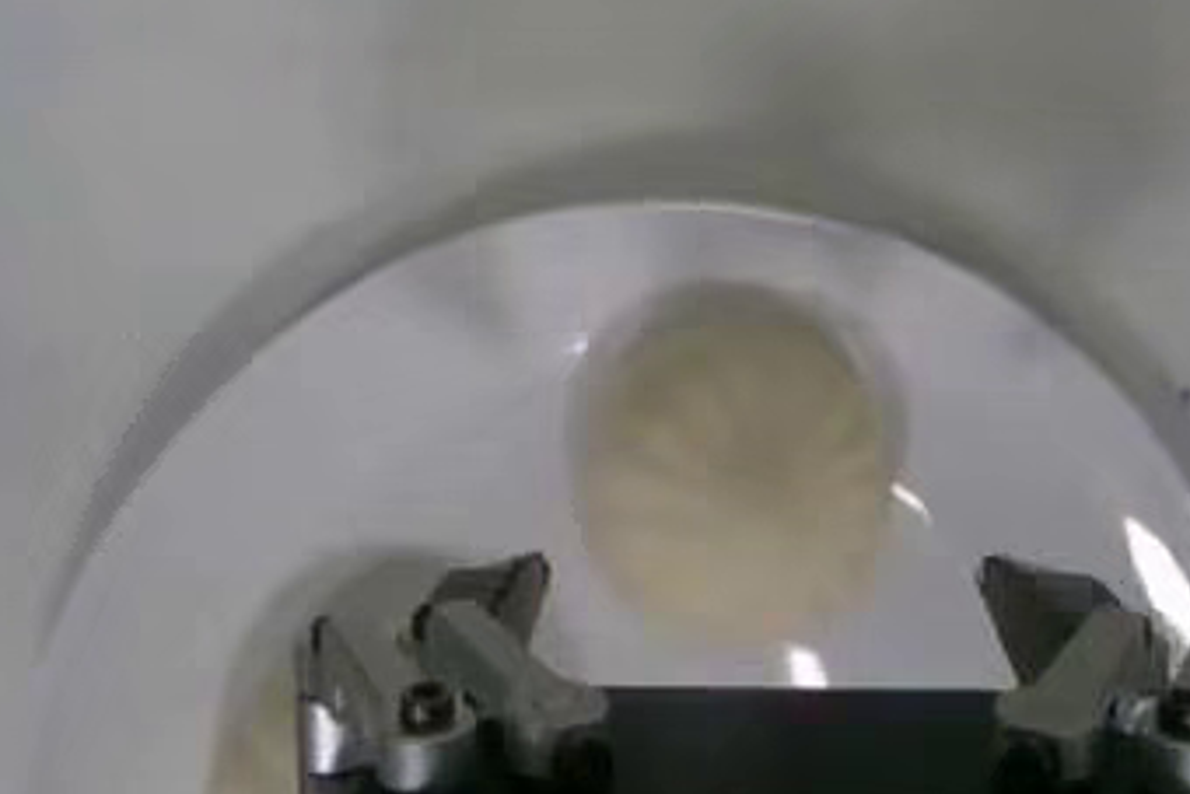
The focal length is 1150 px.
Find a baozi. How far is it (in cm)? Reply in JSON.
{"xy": [736, 463], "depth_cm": 30.7}
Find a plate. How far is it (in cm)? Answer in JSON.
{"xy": [386, 417], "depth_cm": 29.1}
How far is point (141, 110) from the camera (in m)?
0.299
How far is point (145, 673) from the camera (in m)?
0.278
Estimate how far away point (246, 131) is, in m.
0.302
